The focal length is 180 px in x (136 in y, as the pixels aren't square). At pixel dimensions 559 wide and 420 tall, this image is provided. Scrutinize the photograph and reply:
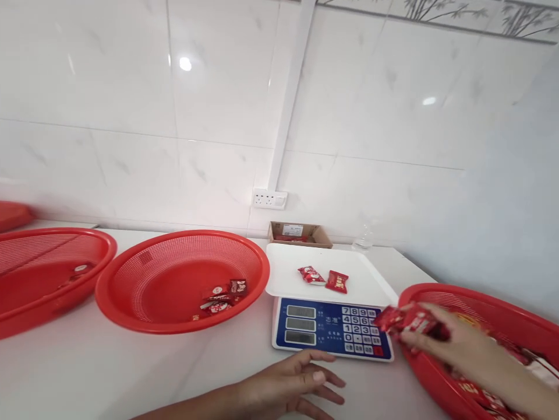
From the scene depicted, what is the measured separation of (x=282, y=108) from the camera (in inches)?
20.14

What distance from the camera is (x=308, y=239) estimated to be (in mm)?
766

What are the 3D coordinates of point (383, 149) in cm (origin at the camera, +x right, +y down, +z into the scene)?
(32.4, -25.0, 60.9)

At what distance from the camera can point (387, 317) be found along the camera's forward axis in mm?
286

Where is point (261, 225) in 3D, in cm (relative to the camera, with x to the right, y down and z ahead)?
(-7.5, 8.5, 72.5)

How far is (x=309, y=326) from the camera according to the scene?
375 millimetres

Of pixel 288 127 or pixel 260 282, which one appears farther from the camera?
pixel 288 127

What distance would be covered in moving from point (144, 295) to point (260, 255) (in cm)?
30.3

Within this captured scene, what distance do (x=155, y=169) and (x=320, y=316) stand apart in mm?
714

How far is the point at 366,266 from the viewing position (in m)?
0.518

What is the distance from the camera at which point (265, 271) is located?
0.420m

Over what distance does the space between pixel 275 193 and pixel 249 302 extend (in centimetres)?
42.9

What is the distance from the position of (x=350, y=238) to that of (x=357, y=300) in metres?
0.379

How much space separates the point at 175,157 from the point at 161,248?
378 millimetres

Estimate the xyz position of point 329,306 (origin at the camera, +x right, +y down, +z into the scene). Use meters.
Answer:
(0.106, 0.274, 0.400)

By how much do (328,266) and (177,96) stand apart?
0.735m

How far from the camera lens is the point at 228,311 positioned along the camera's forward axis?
0.303 m

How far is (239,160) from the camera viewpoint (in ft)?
1.940

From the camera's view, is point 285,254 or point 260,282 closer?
point 260,282

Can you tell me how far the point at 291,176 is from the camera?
24.51 inches
